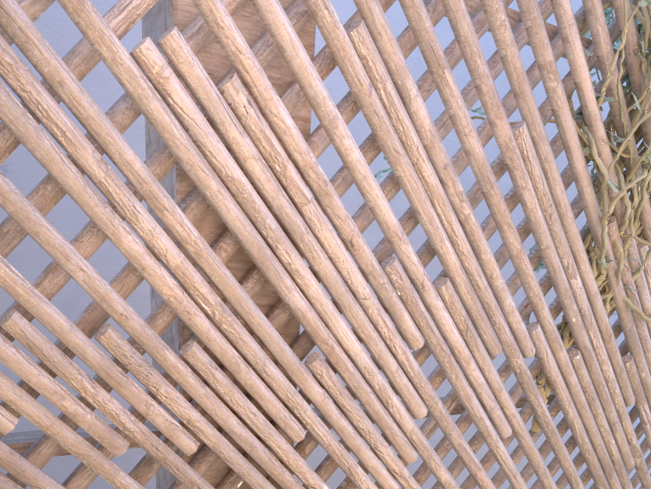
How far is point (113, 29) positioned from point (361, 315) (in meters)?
0.57

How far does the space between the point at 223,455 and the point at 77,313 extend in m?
1.54

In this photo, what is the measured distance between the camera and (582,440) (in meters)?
1.84

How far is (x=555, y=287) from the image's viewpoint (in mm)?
1718

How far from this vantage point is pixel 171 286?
116 centimetres

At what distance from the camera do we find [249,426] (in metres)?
1.27

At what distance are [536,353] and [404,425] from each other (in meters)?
0.44

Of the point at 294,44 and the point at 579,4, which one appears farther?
the point at 579,4

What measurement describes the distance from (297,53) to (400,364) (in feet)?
1.83

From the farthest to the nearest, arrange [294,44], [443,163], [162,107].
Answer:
1. [443,163]
2. [294,44]
3. [162,107]

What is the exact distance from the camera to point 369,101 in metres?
1.36

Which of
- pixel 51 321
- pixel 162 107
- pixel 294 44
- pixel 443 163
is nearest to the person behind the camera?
pixel 51 321

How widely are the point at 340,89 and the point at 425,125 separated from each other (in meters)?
1.65

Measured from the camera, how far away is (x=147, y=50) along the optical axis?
1141 mm

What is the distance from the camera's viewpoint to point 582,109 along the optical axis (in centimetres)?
170

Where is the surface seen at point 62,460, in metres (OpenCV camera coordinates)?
(-0.99, 0.75, 2.57)

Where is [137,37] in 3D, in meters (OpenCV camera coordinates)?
(-0.59, -0.59, 2.70)

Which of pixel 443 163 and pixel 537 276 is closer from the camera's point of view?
pixel 443 163

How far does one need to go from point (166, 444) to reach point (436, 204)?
0.68 m

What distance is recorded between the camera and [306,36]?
54.8 inches

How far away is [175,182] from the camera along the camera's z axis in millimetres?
1272

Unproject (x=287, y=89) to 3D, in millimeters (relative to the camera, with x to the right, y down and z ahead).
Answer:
(-61, -230, 1355)

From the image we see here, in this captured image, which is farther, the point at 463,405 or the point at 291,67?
the point at 463,405
